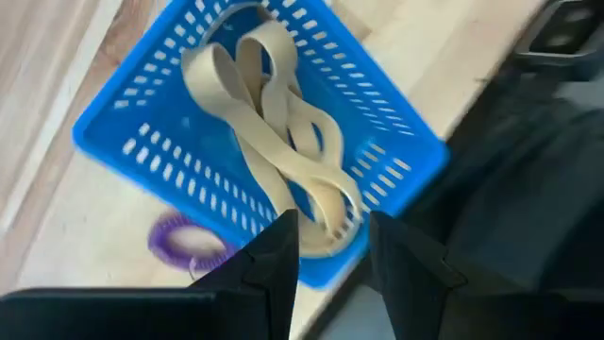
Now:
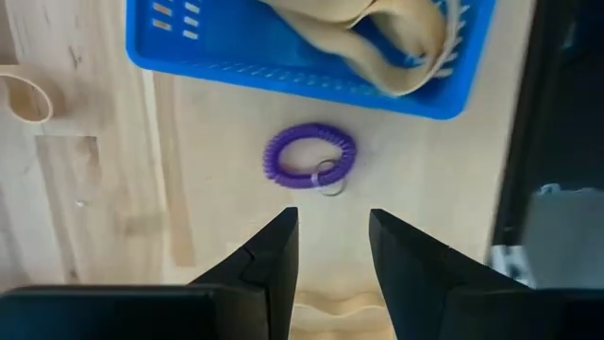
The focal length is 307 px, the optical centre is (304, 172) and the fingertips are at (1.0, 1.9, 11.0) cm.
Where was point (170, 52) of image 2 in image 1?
[112, 141]
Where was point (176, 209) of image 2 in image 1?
[20, 235]
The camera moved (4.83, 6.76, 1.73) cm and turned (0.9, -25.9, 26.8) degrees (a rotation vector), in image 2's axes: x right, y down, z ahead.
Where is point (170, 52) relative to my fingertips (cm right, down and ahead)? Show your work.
Same point in image 1: (112, 141)
Lens distortion: small
Corrected for the turn = (112, 141) rotated by (-0.9, 25.9, -26.8) degrees = (273, 197)
Disparity in y = 197 - 52 = 145 px
Pixels from centre = 197 - 172 = 25 px
Depth = (focal length · move down - pixels from centre · move ahead) / disparity = (307 · 6.76 - 25 · 1.73) / 145 = (2075.32 - 43.25) / 145 = 2032.07 / 145 = 14.0 cm
Right of the camera = (x - centre x) · depth / focal length = (170 - 304) · 14.0 / 307 = -6.1 cm
Down from the camera = (y - centre y) · depth / focal length = (52 - 172) · 14.0 / 307 = -5.5 cm
From the fingertips = (right, down, depth) - fingertips = (-6.1, -5.5, 14.0) - (1.0, 1.9, 11.0) = (-7.1, -7.4, 3.0) cm
Would closing now pinch that exact spot? no
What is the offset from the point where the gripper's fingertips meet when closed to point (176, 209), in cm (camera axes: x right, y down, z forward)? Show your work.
Same point in image 1: (20, 235)
Lens distortion: small
Corrected for the turn = (20, 235) rotated by (-0.9, 25.9, -26.8) degrees = (250, 294)
Disparity in y = 294 - 209 = 85 px
Pixels from centre = 294 - 172 = 122 px
Depth = (focal length · move down - pixels from centre · move ahead) / disparity = (307 · 6.76 - 122 · 1.73) / 85 = (2075.32 - 211.06) / 85 = 1864.26 / 85 = 21.9 cm
Right of the camera = (x - centre x) · depth / focal length = (176 - 304) · 21.9 / 307 = -9.1 cm
Down from the camera = (y - centre y) · depth / focal length = (209 - 172) · 21.9 / 307 = 2.6 cm
From the fingertips = (right, down, depth) - fingertips = (-9.1, 2.6, 21.9) - (1.0, 1.9, 11.0) = (-10.1, 0.7, 10.9) cm
Would closing now pinch that exact spot? no
